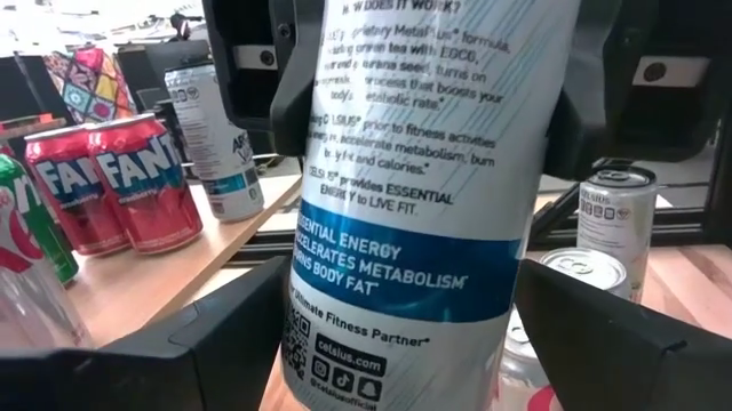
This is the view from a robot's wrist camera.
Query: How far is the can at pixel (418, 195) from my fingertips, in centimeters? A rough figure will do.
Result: 5 cm
